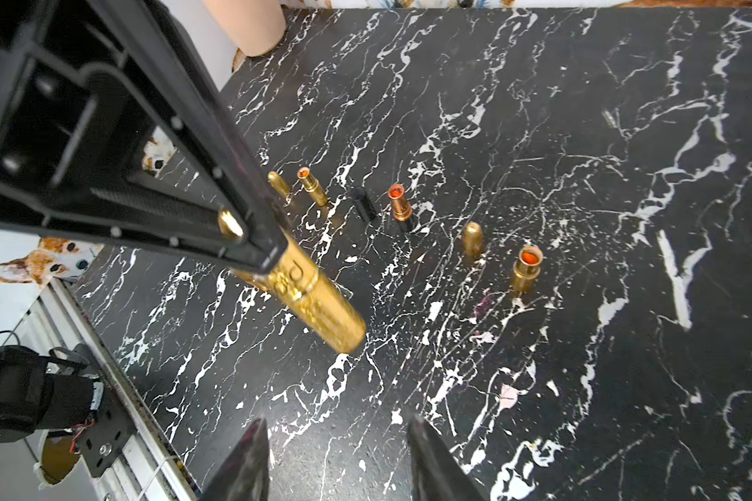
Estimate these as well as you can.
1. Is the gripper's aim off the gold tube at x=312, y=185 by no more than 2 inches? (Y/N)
Y.
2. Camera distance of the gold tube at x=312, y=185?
Approx. 15.2 inches.
